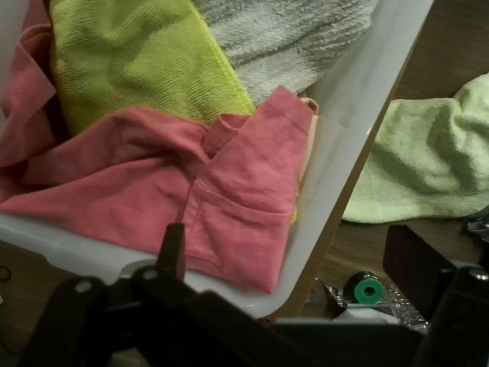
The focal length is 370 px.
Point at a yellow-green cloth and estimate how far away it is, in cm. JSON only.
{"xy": [143, 67], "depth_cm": 24.5}
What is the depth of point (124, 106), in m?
0.263
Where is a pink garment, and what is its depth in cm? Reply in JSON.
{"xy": [128, 199], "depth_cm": 27.1}
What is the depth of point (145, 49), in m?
0.242
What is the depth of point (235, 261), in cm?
25.0
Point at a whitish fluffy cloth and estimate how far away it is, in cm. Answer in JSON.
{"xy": [296, 41], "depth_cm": 25.4}
